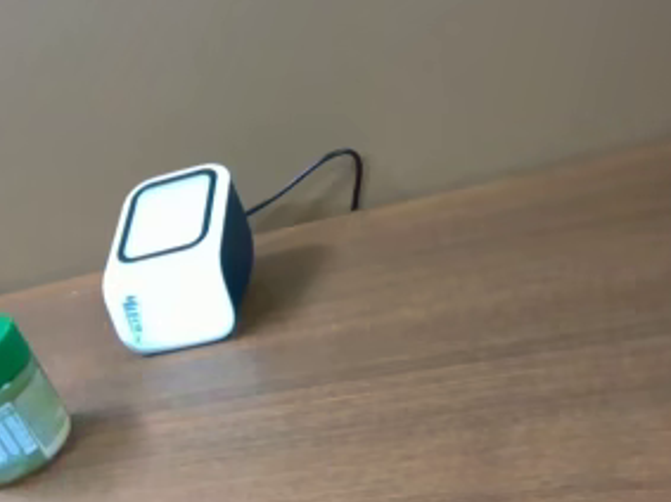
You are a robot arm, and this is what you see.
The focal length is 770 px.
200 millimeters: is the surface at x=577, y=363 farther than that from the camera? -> yes
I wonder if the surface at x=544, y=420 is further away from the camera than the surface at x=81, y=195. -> no
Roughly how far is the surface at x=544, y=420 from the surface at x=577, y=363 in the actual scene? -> 43 millimeters
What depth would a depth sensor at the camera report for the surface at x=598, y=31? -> 560 millimeters
